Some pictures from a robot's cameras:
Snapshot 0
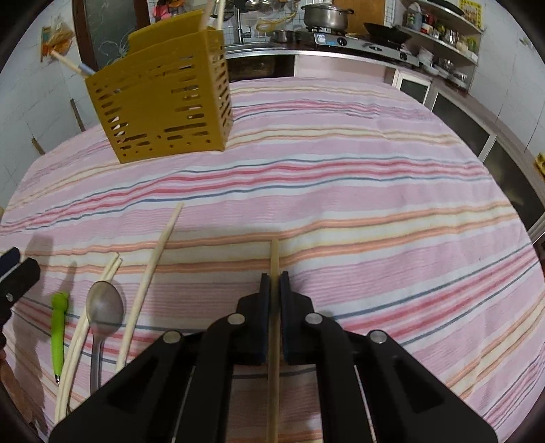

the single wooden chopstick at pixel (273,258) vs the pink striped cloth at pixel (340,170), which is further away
pink striped cloth
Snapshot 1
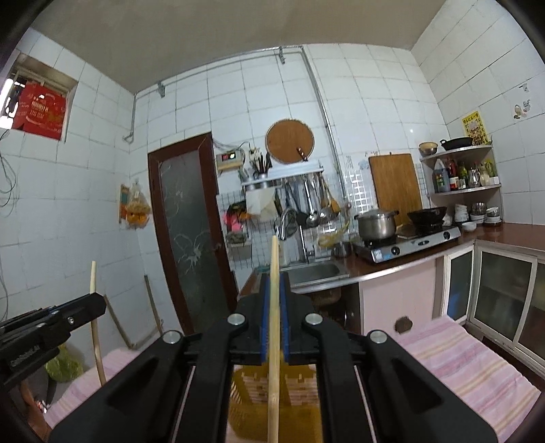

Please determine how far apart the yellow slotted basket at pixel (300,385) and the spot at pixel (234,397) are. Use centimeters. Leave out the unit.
11.2
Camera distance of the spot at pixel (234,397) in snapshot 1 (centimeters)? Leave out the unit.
25.5
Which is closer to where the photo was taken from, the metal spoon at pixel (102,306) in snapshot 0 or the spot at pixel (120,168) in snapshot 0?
metal spoon at pixel (102,306) in snapshot 0
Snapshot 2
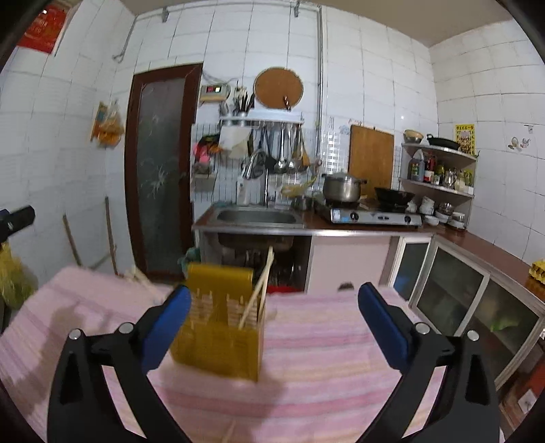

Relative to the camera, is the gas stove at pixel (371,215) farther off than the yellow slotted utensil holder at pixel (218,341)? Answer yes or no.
Yes
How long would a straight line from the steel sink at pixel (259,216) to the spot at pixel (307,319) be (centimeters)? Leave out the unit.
88.9
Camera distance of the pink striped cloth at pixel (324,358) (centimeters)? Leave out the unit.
31.8
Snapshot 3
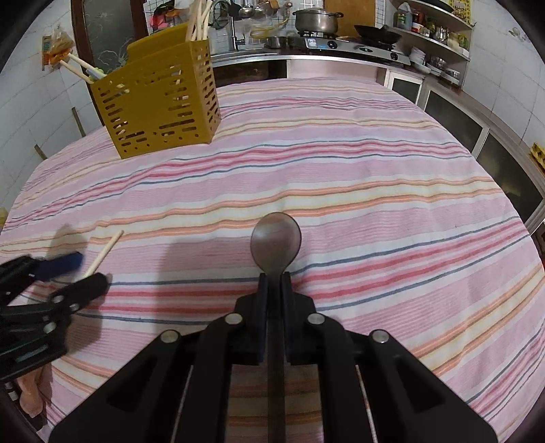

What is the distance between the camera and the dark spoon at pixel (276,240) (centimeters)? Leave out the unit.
12.6
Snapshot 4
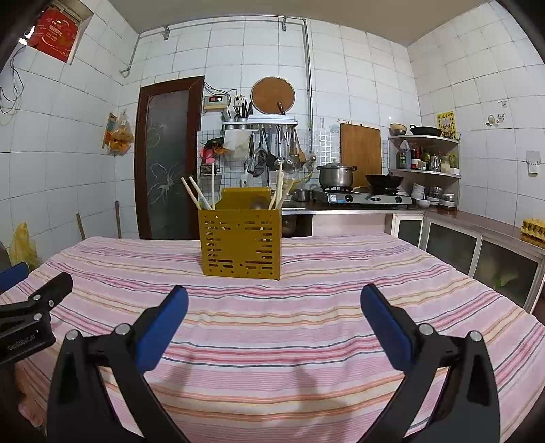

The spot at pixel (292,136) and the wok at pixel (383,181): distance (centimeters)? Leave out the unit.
79.7
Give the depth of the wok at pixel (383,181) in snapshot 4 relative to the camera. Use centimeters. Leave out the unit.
138.5
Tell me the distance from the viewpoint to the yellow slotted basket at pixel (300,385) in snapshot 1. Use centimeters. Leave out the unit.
25.6
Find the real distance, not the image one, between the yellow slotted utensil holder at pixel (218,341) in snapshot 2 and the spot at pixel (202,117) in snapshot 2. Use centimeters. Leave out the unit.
153.9
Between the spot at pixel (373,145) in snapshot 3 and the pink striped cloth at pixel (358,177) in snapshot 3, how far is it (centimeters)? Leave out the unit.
6.7
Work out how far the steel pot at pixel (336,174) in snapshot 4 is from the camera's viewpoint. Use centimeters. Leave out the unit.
133.9
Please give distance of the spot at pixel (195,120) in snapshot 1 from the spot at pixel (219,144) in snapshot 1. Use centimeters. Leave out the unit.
36.1
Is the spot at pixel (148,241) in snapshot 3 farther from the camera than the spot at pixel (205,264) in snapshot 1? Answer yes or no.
No
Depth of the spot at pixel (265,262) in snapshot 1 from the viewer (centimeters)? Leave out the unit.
156.8
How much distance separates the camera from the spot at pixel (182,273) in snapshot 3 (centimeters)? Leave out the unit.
13.3
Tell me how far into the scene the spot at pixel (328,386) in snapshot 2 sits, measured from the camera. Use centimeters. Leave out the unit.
25.6
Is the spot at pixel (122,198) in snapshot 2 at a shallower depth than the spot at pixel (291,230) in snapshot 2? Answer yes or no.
No
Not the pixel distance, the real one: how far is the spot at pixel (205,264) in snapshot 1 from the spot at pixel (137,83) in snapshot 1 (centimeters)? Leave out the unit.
196.5
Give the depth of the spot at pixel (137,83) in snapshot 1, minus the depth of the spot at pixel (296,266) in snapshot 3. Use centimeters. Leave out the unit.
130.2
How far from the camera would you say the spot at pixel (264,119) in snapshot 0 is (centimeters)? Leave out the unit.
24.0
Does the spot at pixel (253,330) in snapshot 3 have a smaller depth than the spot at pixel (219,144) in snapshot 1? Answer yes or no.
Yes
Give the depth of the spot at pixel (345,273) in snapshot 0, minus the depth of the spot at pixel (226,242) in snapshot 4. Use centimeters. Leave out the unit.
-25.3
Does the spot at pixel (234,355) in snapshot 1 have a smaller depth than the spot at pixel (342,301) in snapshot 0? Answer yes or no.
Yes
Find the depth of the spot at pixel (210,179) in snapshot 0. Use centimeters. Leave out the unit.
17.9
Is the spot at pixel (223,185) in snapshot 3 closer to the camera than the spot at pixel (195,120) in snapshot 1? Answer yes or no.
Yes
